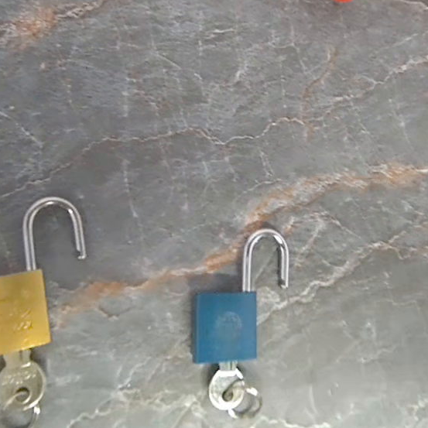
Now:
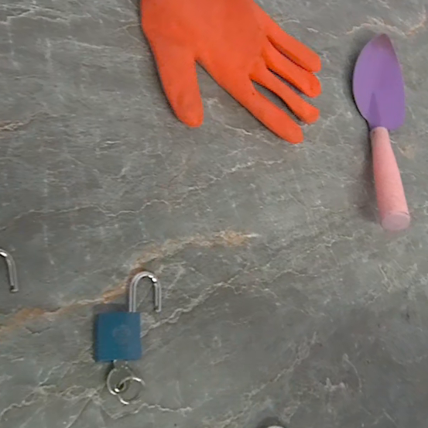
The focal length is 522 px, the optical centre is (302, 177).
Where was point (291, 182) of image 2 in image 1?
out of view
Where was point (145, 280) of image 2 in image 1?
[267, 241]
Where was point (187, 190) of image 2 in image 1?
[333, 101]
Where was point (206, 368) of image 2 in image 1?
[352, 367]
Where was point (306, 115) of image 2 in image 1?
out of view
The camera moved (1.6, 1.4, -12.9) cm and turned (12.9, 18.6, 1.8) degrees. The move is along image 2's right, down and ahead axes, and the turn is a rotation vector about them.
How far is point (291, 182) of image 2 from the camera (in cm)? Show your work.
In image 1: out of view, so can't triangulate
Depth by eye ≈ 42.5 cm
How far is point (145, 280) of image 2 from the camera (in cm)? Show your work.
In image 1: (267, 241)
Lens distortion: small, but non-square pixels can throw off triangulation
Depth by eye ≈ 32.4 cm
